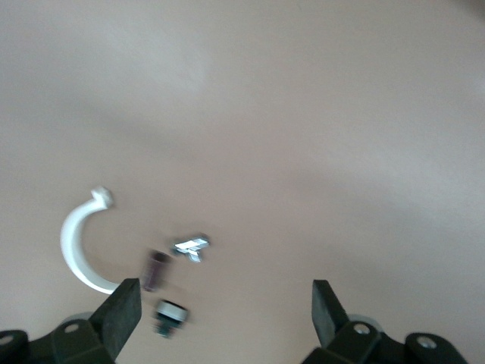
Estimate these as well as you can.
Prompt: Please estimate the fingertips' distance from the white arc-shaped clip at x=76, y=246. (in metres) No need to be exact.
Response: about 0.44 metres

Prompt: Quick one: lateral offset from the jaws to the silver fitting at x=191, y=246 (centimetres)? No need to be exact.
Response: 8 centimetres to the left

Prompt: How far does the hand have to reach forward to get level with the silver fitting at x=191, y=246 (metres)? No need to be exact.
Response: about 0.30 metres

